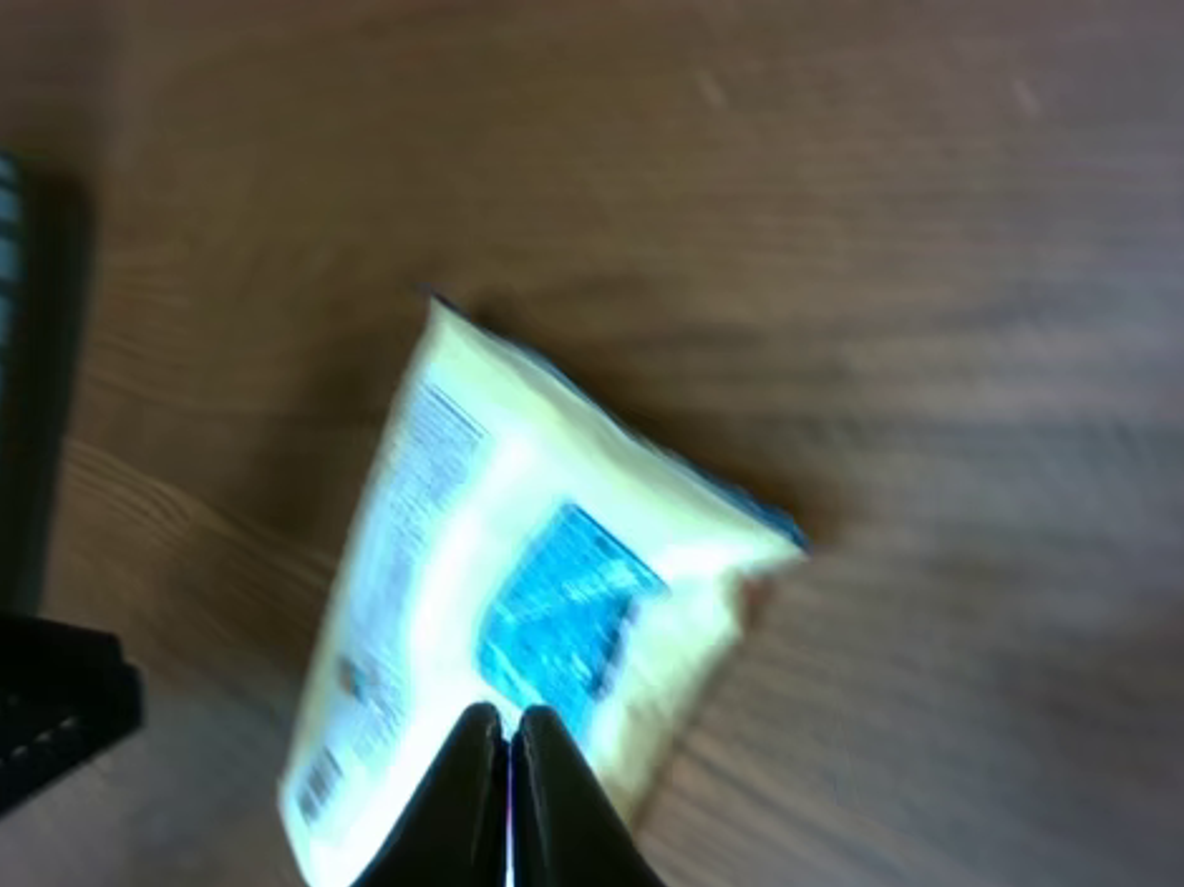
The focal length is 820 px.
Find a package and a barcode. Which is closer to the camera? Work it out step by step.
Package: at (552, 555), depth ≈ 19.6 cm
Barcode: at (323, 777), depth ≈ 26.9 cm
Compare the depths: 19.6 < 26.9
Answer: package
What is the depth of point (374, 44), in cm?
28.8
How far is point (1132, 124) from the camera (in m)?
0.150
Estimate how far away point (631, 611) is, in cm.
19.3
